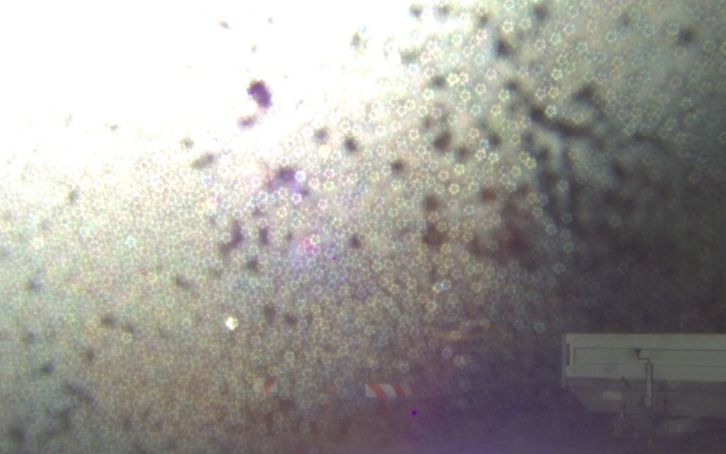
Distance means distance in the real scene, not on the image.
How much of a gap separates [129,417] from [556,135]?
32.7 ft

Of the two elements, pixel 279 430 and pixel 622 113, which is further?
pixel 622 113

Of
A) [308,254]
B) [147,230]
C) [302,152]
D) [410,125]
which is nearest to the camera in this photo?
[308,254]

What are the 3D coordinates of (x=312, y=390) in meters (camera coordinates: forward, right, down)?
(8.73, -0.50, 1.56)

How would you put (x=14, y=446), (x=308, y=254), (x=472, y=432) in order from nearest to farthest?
1. (x=14, y=446)
2. (x=472, y=432)
3. (x=308, y=254)

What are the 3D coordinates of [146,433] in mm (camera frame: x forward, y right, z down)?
(10272, -2546, 2329)

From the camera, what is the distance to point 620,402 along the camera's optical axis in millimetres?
8226

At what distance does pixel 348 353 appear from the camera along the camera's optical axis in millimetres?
9959

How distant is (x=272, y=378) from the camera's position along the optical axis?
966 centimetres

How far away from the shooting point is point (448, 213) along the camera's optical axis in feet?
77.6

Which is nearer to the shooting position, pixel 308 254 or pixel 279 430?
pixel 279 430

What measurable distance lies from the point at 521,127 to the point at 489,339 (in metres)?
6.77

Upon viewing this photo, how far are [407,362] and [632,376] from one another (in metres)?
2.40

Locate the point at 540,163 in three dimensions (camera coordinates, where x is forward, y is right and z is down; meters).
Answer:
(19.18, 3.80, -1.29)

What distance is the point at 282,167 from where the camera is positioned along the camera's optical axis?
67.7ft

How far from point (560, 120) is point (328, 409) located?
30.2ft

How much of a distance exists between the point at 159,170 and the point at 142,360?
10.9 meters

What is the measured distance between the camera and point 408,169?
20.3 metres

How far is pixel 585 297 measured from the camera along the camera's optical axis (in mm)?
16662

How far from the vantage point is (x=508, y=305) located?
1154 cm

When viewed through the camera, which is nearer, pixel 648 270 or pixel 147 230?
pixel 648 270

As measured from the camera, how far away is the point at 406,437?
30.1ft

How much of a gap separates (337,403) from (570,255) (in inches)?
454
